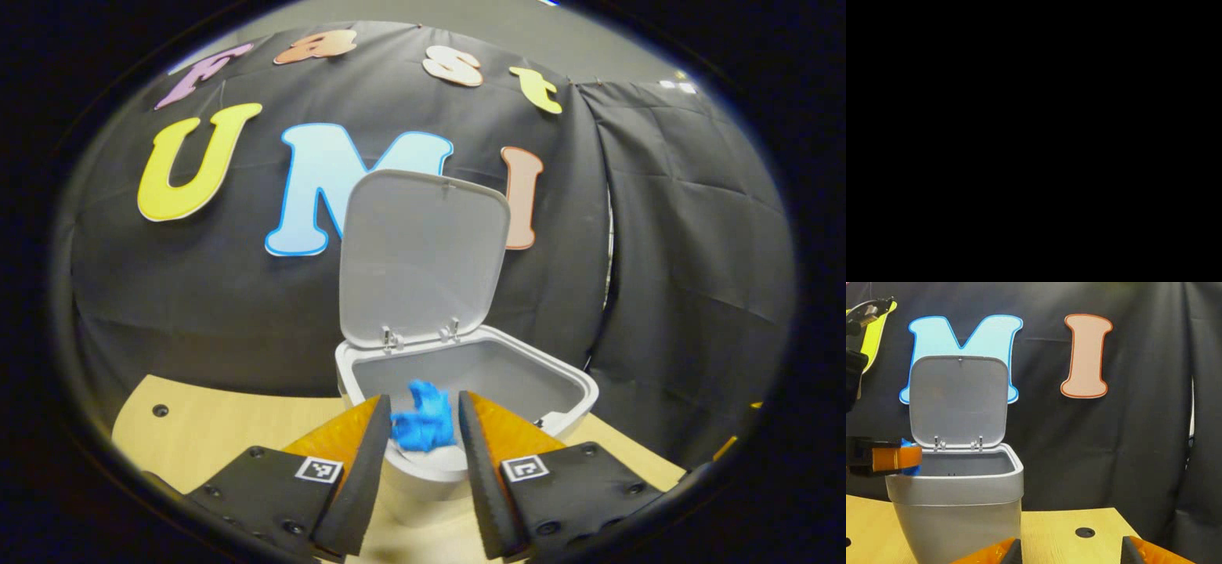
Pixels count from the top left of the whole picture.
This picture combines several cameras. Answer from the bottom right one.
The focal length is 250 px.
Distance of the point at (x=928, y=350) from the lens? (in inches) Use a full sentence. From the lens, the point at (x=928, y=350) is about 25.1 inches away.
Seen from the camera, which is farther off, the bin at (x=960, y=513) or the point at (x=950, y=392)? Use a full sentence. For the bin at (x=960, y=513) versus the point at (x=950, y=392), the deeper object is the point at (x=950, y=392).
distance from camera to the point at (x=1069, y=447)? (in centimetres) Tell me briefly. The depth of the point at (x=1069, y=447) is 76.3 centimetres.
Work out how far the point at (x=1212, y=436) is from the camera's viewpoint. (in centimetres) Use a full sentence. The camera sees the point at (x=1212, y=436) at a depth of 59.2 centimetres.
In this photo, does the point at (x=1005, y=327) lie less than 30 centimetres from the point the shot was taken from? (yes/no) no
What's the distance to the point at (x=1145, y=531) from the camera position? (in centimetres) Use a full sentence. The range from the camera to the point at (x=1145, y=531) is 76.3 centimetres.
